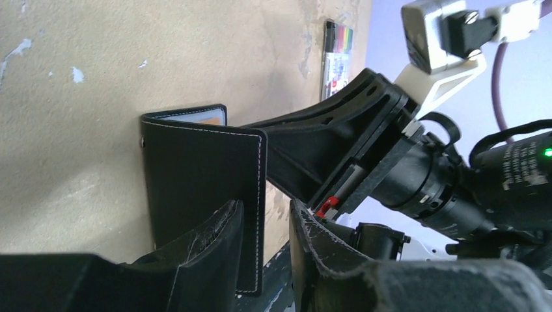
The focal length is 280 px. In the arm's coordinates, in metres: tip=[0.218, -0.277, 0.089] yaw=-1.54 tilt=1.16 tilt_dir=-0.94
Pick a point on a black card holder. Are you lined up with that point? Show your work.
Black card holder: at (204, 157)
Going straight down, the gripper lands at: (261, 204)
Offset right in the picture ≈ -0.007 m
Offset up in the picture ≈ 0.024 m
Picture right, in the arm's axes = (cos(yaw), sin(yaw)) = (cos(-1.54), sin(-1.54)) = (0.031, -1.000)
Picture up, in the arm's axes = (-sin(yaw), cos(yaw)) = (1.000, 0.031)
Move = offset right × picture right + offset up × picture up = -0.007 × (0.031, -1.000) + 0.024 × (1.000, 0.031) = (0.024, 0.008) m
Goal = tip + move = (0.218, -0.277) + (0.024, 0.008) = (0.242, -0.269) m
Distance to move = √(0.024² + 0.008²) = 0.025 m
Lined up (within 0.02 m)? 0.025 ≥ 0.02, so no
